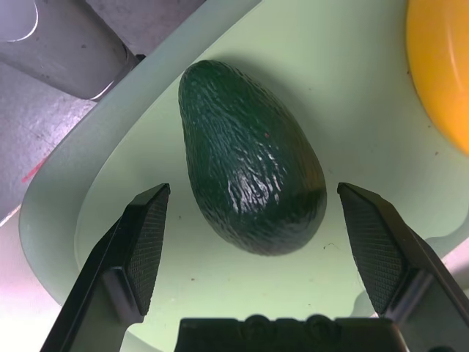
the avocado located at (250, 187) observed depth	11.8 centimetres
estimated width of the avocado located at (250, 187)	5.6 centimetres
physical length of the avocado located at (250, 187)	9.9 centimetres
